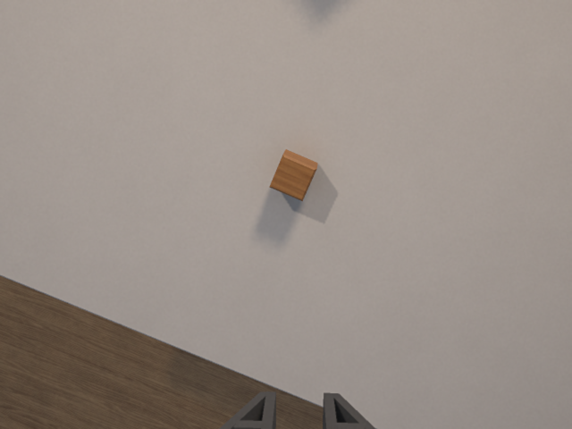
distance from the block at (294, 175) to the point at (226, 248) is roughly 76 millimetres
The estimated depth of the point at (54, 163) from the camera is 364 millimetres.
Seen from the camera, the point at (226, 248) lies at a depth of 369 millimetres.
